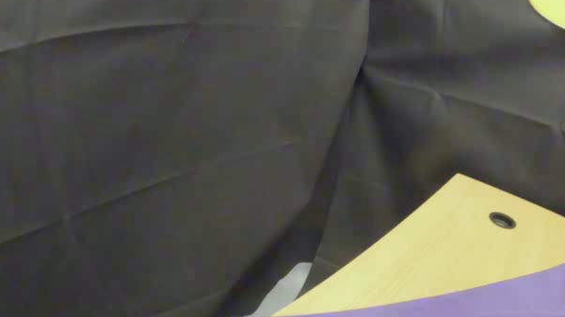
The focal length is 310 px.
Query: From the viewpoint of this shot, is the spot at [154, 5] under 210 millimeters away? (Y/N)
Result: N.
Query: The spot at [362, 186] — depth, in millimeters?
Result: 1045
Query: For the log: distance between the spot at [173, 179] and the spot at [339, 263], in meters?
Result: 0.832
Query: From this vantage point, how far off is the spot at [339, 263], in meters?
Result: 1.171
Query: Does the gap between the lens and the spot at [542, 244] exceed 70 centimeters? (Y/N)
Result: N.
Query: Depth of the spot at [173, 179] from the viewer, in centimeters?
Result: 67.4
